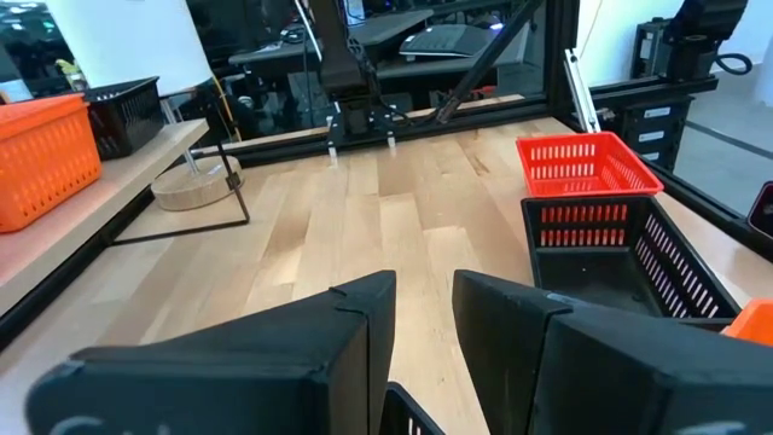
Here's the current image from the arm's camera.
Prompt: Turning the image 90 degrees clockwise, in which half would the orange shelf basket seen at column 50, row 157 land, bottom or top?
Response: top

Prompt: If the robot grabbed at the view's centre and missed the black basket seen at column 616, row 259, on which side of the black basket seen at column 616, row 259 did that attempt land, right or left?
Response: left

